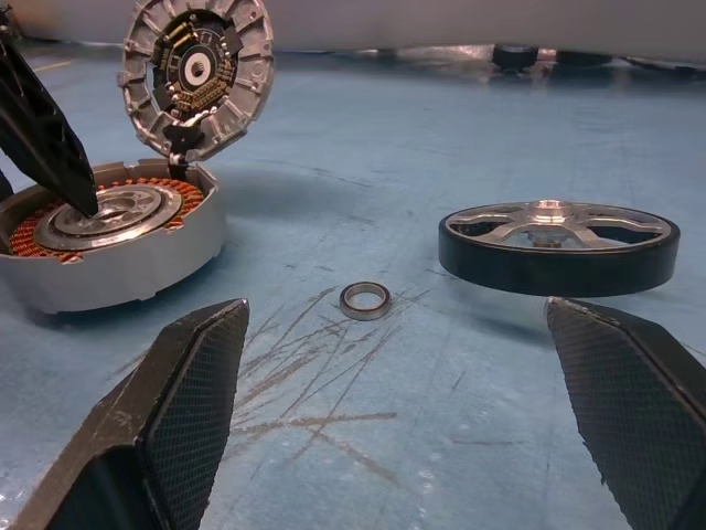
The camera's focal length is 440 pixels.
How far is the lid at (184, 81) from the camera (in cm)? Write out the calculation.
Physical size ≈ 7.8 cm
Endpoints: (118, 81), (271, 81)
Size in pixels = 271 − 118 = 153 px
Distance = focal length × physical size / size in pixels = 440 × 7.8 / 153 = 22.4 cm
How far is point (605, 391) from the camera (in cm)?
7.9
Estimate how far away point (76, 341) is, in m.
0.167
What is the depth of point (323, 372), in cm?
14.9
